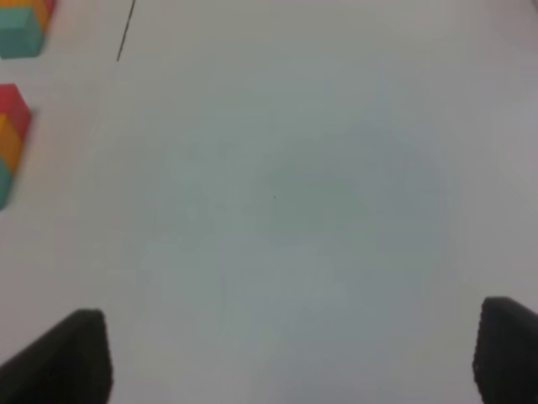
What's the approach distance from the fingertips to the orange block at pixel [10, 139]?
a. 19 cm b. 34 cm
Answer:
b
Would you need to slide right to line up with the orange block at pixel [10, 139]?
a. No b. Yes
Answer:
a
